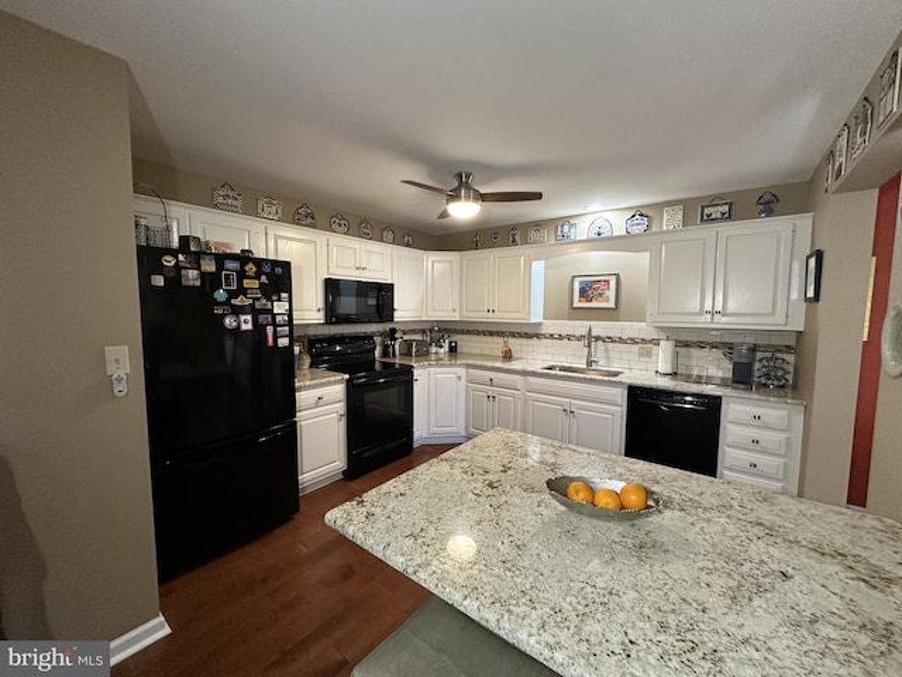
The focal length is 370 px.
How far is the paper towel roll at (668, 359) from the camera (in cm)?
315.6
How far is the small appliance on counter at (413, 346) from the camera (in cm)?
413.7
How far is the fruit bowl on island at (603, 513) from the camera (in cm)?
102.1
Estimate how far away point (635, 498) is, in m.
1.025
